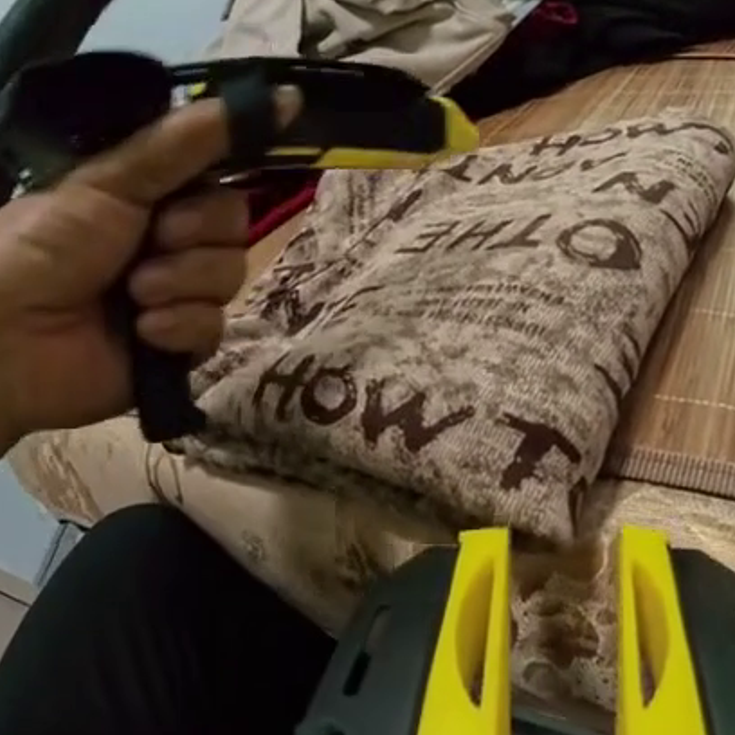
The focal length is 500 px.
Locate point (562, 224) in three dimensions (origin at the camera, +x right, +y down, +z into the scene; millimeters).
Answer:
(92, -78, 250)

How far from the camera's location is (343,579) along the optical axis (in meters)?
0.248

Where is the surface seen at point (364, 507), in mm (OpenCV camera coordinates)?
(-3, 65, 242)

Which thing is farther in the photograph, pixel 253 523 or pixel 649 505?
pixel 253 523

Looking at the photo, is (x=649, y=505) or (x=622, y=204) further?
(x=622, y=204)

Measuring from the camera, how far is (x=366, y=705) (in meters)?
0.069

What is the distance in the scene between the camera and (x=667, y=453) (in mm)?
179

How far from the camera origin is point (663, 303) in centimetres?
21.1

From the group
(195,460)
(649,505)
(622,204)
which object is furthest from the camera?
(195,460)

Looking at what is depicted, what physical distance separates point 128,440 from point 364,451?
0.325 meters

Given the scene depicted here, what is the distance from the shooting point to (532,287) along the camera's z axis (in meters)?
0.220

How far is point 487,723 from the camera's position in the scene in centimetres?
5.9

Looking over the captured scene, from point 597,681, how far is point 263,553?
0.211m

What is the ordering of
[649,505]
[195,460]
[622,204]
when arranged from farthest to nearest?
[195,460] → [622,204] → [649,505]

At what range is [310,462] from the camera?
261 millimetres

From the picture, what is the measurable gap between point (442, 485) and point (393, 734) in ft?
0.381

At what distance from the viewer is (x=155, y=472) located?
1.325 feet

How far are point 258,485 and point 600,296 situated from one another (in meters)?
0.213

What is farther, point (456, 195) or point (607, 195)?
point (456, 195)

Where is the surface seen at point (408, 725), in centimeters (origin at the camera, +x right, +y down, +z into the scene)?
(0.3, 5.2, 6.3)

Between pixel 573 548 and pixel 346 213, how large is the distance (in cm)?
33.3

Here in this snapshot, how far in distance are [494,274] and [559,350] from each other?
65 millimetres

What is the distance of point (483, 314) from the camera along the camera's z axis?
8.67 inches
